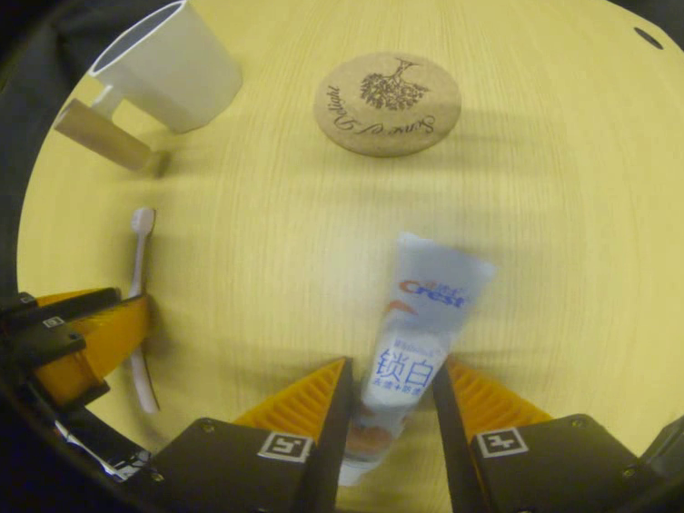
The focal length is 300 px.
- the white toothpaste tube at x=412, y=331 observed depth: 11.9 cm
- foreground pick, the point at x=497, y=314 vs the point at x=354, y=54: the point at x=497, y=314
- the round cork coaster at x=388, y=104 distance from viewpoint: 15.4 cm
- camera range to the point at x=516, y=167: 13.9 cm
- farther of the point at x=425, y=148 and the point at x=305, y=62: the point at x=305, y=62
